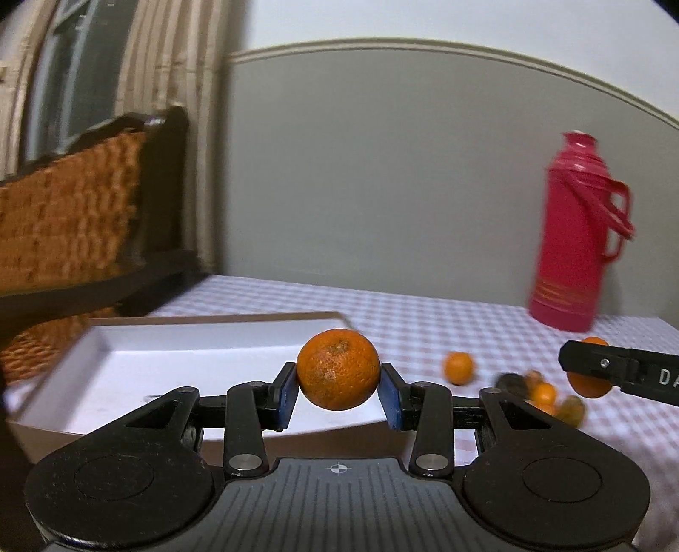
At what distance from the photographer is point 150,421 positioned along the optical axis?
0.073m

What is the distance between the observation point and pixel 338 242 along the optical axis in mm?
672

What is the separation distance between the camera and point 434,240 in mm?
627

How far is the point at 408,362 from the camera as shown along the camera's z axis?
0.373m

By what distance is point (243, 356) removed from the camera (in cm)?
35.7

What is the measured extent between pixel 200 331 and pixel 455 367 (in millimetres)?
297

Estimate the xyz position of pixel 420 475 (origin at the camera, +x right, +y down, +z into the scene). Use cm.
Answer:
(1.7, 4.2, 5.6)

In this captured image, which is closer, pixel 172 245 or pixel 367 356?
pixel 367 356

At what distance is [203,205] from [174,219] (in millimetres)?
74

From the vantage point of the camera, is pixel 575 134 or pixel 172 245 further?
pixel 172 245

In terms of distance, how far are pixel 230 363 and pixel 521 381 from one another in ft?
1.050

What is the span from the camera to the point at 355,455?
0.203 metres

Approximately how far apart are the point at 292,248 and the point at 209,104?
0.397 m

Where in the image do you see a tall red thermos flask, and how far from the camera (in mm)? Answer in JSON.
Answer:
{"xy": [575, 238], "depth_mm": 436}

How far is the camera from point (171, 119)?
55.7 cm

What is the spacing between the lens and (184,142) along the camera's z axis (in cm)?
62.1

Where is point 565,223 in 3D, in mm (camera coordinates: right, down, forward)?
(394, -97, 448)

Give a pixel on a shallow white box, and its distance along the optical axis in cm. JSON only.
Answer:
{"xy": [126, 374], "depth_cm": 28.4}

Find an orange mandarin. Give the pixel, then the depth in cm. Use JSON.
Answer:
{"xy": [338, 369], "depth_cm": 12.6}

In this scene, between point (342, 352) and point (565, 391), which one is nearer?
point (342, 352)
